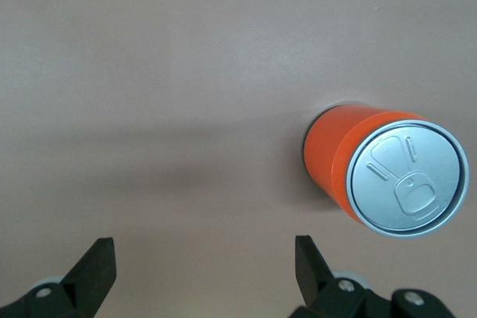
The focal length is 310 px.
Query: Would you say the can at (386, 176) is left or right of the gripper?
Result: right
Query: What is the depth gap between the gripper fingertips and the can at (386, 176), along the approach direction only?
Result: about 244 mm
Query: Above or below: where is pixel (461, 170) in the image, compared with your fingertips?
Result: above
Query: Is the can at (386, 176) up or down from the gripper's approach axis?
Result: down
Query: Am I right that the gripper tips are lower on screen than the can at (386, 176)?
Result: yes
